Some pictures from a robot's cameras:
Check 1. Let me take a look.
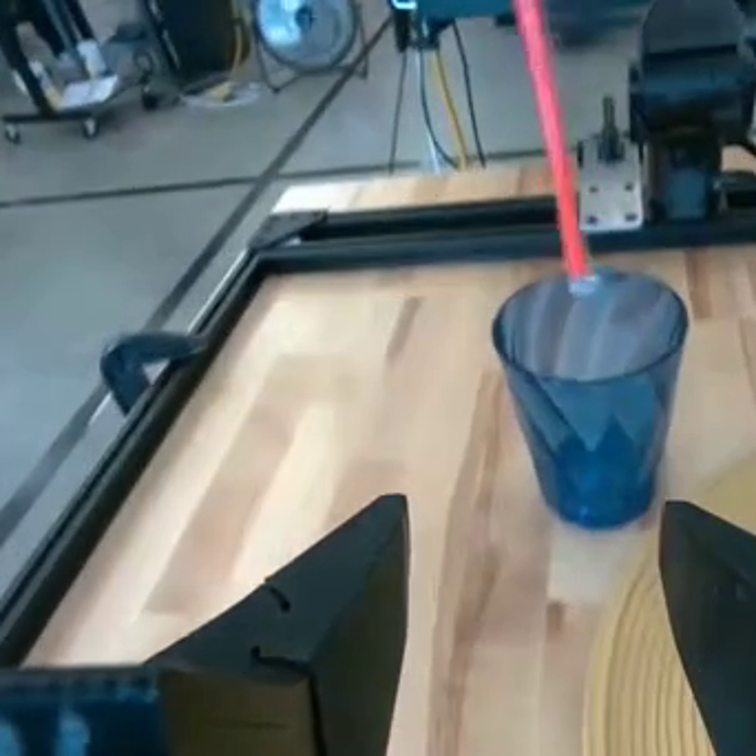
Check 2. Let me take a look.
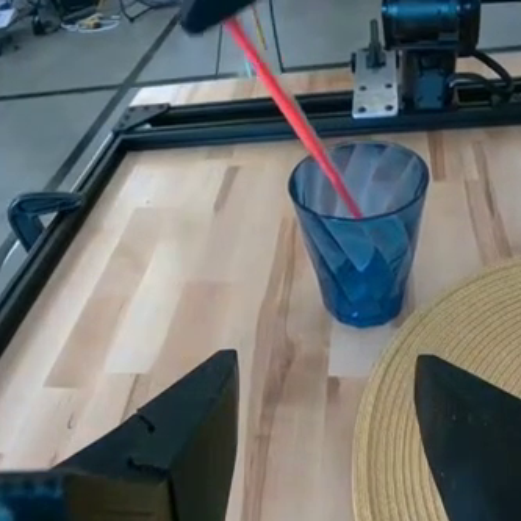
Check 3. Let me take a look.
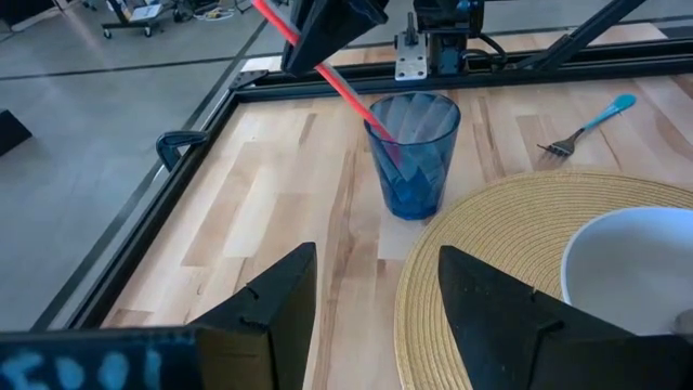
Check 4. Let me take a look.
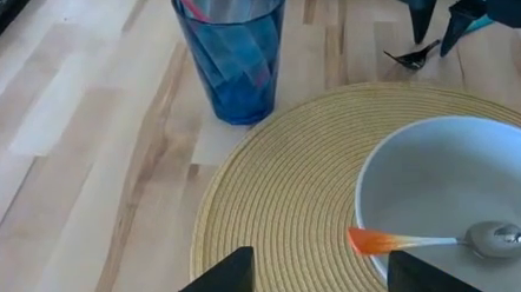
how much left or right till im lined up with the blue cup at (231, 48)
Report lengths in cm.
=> Centering the tool tip on the blue cup at (231, 48) calls for a sideways translation of 5.7 cm left.
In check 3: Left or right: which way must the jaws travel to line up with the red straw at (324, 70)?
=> The red straw at (324, 70) lies to the gripper's left.
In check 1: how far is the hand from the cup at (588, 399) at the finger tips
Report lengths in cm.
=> The distance separating the cup at (588, 399) from the fingertips is 20.6 cm.
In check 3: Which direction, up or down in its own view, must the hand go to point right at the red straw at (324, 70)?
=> To face the red straw at (324, 70) head-on, the arm should shift in its camera frame up.
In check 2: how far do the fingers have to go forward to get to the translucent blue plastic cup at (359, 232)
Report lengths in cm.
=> Depth-wise, along the approach, the translucent blue plastic cup at (359, 232) lies in front of the fingers by 20.5 cm.
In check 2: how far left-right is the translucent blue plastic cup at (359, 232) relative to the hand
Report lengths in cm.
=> Laterally, the translucent blue plastic cup at (359, 232) lies away from the gripper tips by 3.3 cm right.
